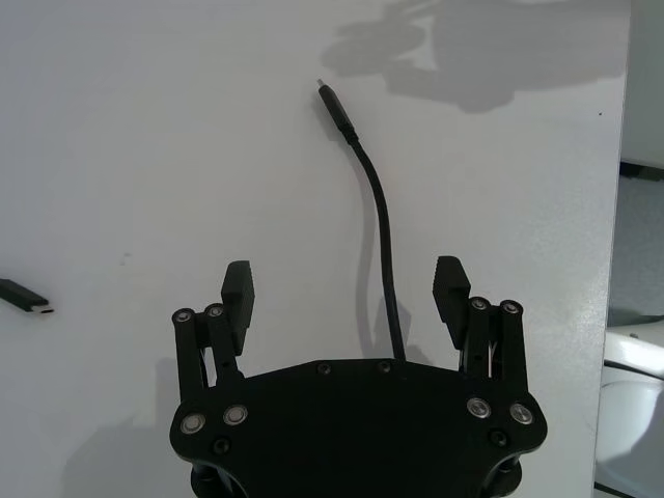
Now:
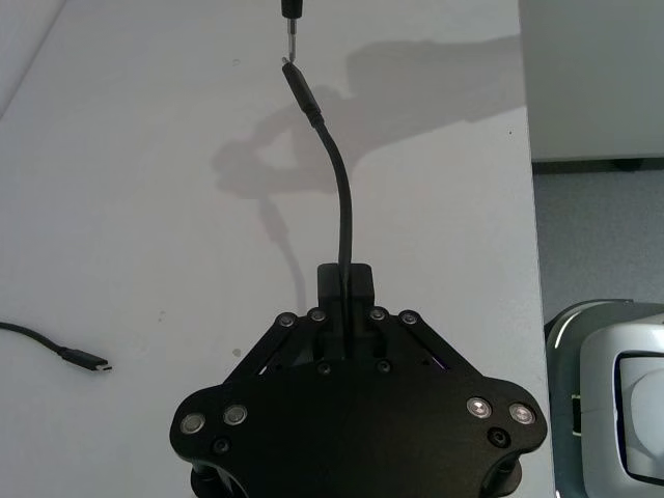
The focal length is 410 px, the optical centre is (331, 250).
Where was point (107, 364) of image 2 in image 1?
[47, 306]
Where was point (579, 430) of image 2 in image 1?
hidden
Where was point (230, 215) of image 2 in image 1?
[241, 137]
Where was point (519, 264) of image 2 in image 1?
[589, 272]
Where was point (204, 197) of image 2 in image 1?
[210, 107]
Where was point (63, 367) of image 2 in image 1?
out of view
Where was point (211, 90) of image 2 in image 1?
out of view
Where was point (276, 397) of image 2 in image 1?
on the gripper
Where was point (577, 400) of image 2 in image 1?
hidden
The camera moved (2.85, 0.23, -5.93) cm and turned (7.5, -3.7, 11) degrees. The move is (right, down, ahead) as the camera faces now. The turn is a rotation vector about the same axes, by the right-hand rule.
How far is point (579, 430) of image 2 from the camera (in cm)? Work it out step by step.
Same point in image 1: hidden, so can't triangulate
Depth by eye ~ 74.5 cm
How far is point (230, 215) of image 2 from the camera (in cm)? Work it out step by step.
Same point in image 1: (241, 137)
Lens distortion: small
Without the rotation = (241, 137) rotated by (-7.5, 3.7, -11) degrees = (256, 210)
Parallax in x = 256 - 230 = 26 px
Pixels from centre = 256 - 331 = -75 px
Depth = (focal length * move right - pixels from centre * move ahead) / parallax = (410 * 2.85 - (-75) * (-5.93)) / 26 = (1168.5 - 444.75) / 26 = 723.75 / 26 = 27.8 cm
